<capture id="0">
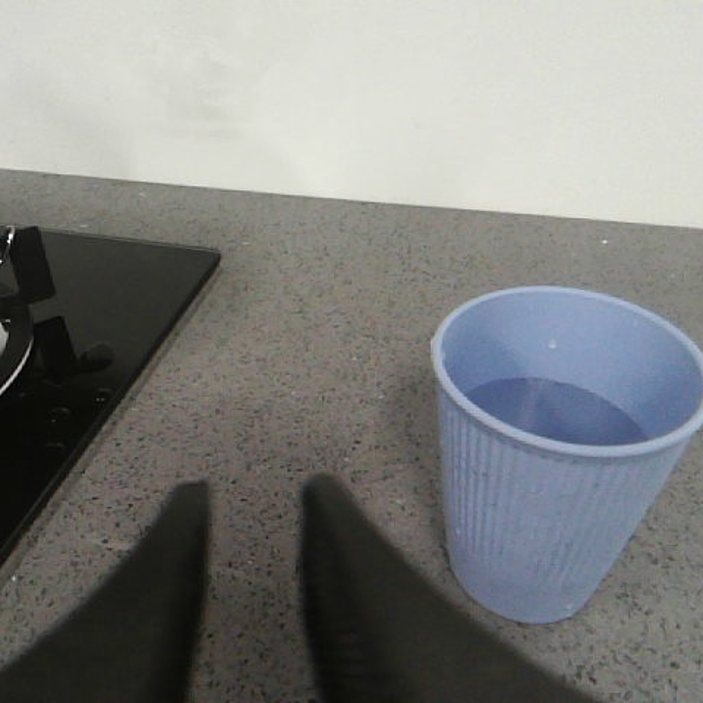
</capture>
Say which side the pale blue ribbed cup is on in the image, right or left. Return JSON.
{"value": "right"}

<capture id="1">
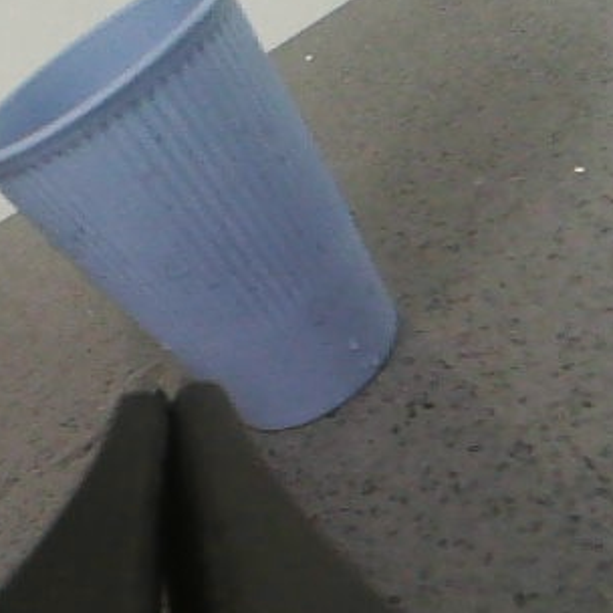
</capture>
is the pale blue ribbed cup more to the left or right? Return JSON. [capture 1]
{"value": "left"}

